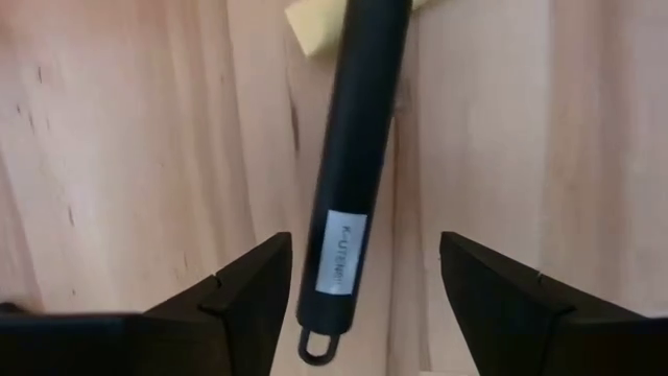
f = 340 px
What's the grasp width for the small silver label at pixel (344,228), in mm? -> 12 millimeters.
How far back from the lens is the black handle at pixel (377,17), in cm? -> 9.8 centimeters.
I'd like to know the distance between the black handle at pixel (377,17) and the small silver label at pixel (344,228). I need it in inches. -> 2.5 inches.
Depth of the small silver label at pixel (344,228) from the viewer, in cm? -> 10.4 centimeters.
